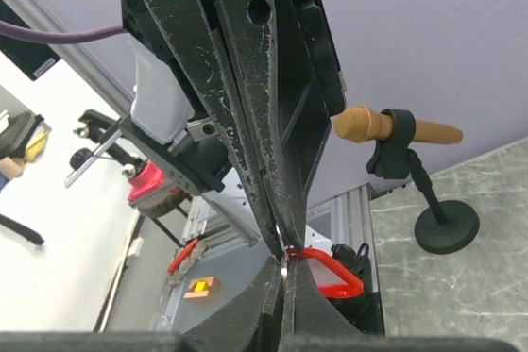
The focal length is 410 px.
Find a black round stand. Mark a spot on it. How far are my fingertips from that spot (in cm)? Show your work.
Where the fingertips would meet: pixel (287, 263), depth ≈ 14.9 cm
Black round stand: pixel (441, 238), depth ≈ 69.3 cm
Forward = object depth - fingertip depth = 69.3 - 14.9 = 54.4 cm
Right of the fingertips ≈ 24.0 cm
Down from the fingertips ≈ 2.5 cm
Total distance = sqrt(forward^2 + right^2 + down^2) = sqrt(54.4^2 + 24.0^2 + 2.5^2) = 59.5 cm
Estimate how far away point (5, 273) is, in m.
2.26
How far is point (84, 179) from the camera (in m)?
2.98
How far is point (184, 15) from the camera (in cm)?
14.1
